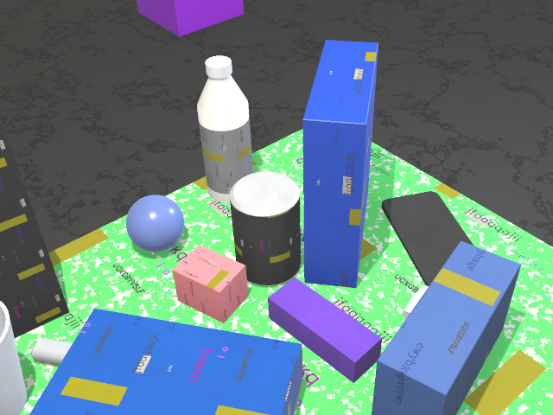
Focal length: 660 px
[request] Hey, which is nearer the camera, the ball at pixel (x=155, y=223) or the box at pixel (x=338, y=161)?
[reply] box
[request] distance from camera to the can at pixel (x=267, y=226)? Use centimetres. A rough figure will do.
[reply] 67
[request] camera to pixel (x=117, y=190) distance pls
Use centimetres. A rough figure will do.
[reply] 192
[request] I'd like the distance from the camera to pixel (x=337, y=333). Use centimetres. A rough figure will do.
[reply] 64
[request] Estimate how far from the lens pixel (x=357, y=226) is. Use centimetres. A rough figure will do.
[reply] 67
